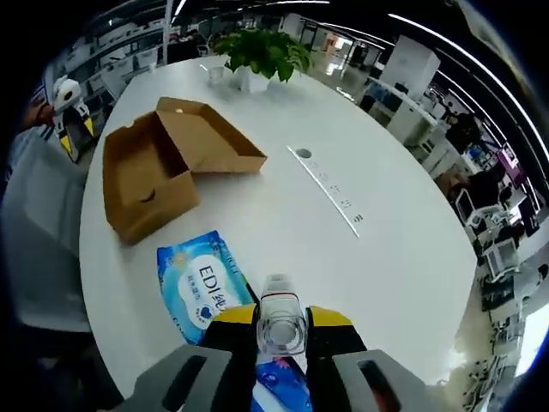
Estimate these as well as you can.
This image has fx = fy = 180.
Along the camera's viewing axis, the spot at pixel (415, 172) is 56.9 centimeters out.
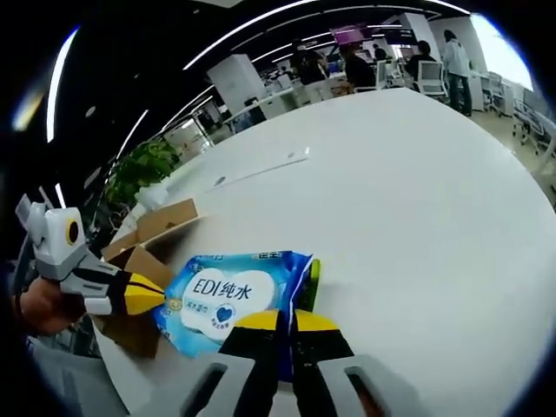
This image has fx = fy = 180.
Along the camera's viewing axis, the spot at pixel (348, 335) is 11.8 centimeters out.
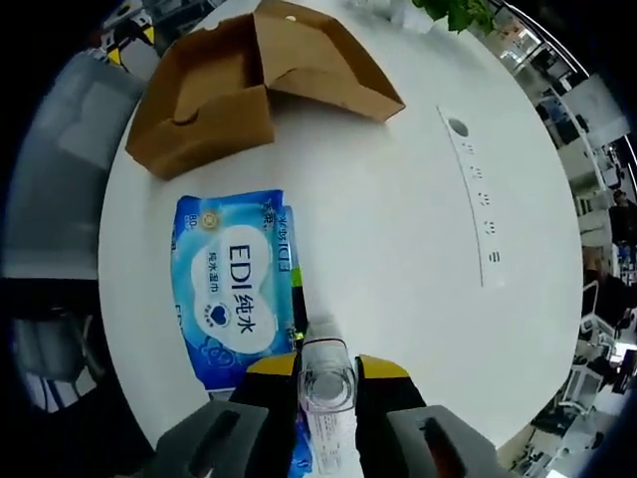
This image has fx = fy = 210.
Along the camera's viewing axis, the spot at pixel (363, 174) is 22.0 centimeters out.
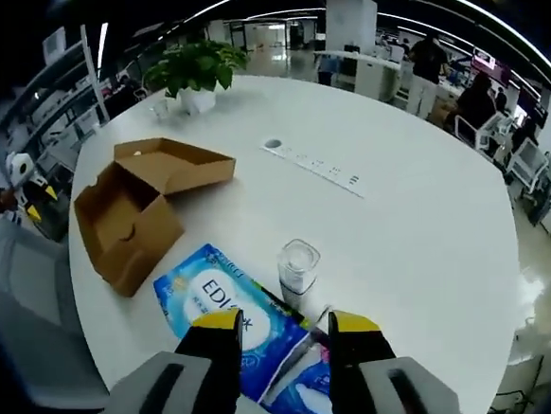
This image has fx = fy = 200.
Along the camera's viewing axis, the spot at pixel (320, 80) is 323.9 centimeters out.
